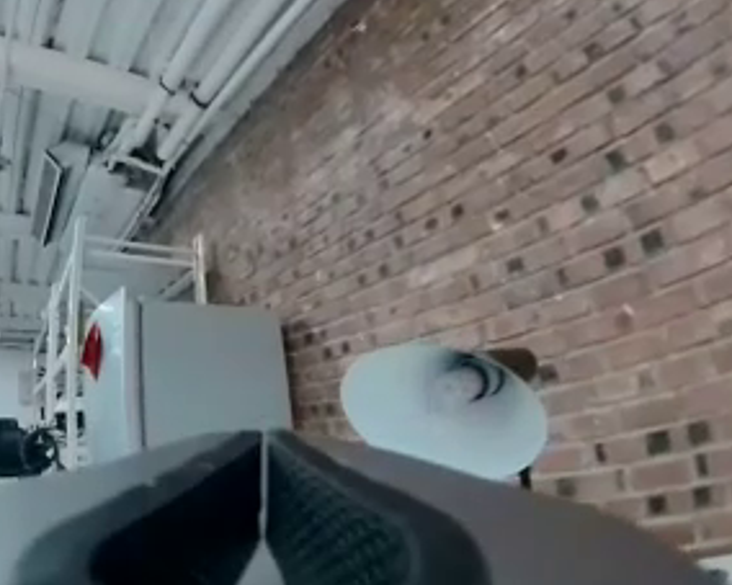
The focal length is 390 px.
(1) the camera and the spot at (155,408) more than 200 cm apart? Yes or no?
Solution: No.
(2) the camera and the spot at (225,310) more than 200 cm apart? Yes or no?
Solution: No.
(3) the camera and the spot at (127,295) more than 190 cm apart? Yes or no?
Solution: No.
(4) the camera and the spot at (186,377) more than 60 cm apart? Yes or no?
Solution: Yes.
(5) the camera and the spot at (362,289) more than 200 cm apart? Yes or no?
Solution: No.
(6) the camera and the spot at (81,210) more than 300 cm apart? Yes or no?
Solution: No.
